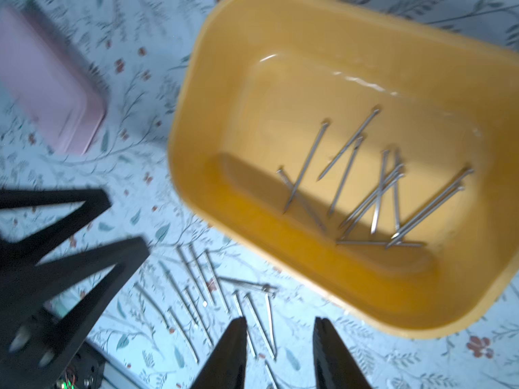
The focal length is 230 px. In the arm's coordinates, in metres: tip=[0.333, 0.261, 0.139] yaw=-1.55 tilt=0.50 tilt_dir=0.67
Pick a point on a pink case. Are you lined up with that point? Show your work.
Pink case: pixel (50, 89)
Where the gripper would land: (323, 254)
Error right in the image ≈ -0.348 m
Error up in the image ≈ 0.164 m
Image right, in the arm's axes = (cos(yaw), sin(yaw)) = (cos(-1.55), sin(-1.55)) = (0.021, -1.000)
Image up, in the arm's axes = (-sin(yaw), cos(yaw)) = (1.000, 0.021)
Move = error right × image right + error up × image up = -0.348 × (0.021, -1.000) + 0.164 × (1.000, 0.021) = (0.157, 0.351) m
Target = tip + move = (0.333, 0.261) + (0.157, 0.351) = (0.490, 0.612) m
Length of the move = √(0.157² + 0.351²) = 0.385 m
Lined up (within 0.02 m)? 0.385 ≥ 0.02, so no
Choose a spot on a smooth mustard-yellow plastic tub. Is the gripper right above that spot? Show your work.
Smooth mustard-yellow plastic tub: pixel (293, 63)
Where the gripper would land: (323, 254)
Error right in the image ≈ -0.035 m
Error up in the image ≈ 0.162 m
Image right, in the arm's axes = (cos(yaw), sin(yaw)) = (cos(-1.55), sin(-1.55)) = (0.021, -1.000)
Image up, in the arm's axes = (-sin(yaw), cos(yaw)) = (1.000, 0.021)
Move = error right × image right + error up × image up = -0.035 × (0.021, -1.000) + 0.162 × (1.000, 0.021) = (0.161, 0.038) m
Target = tip + move = (0.333, 0.261) + (0.161, 0.038) = (0.494, 0.299) m
Length of the move = √(0.161² + 0.038²) = 0.165 m
Lined up (within 0.02 m)? 0.165 ≥ 0.02, so no
